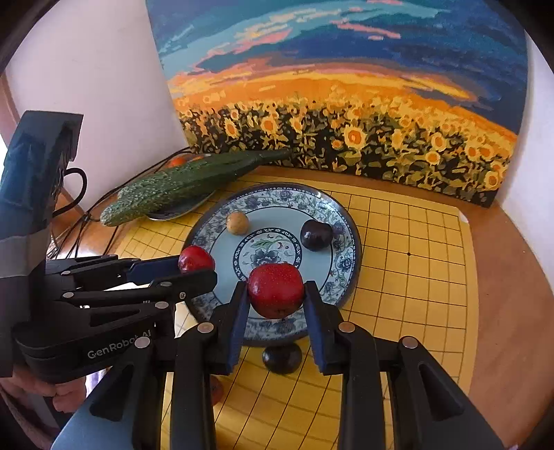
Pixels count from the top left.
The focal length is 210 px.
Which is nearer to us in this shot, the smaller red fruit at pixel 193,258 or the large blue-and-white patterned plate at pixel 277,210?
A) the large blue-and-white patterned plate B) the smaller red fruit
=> B
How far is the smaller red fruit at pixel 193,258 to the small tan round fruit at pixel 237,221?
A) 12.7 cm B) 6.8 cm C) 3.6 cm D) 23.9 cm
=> B
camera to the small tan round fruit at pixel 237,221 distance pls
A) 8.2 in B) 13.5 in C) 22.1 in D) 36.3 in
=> A
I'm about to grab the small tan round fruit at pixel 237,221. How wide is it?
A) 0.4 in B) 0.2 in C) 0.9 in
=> C
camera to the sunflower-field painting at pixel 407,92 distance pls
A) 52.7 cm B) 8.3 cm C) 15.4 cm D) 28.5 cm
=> C
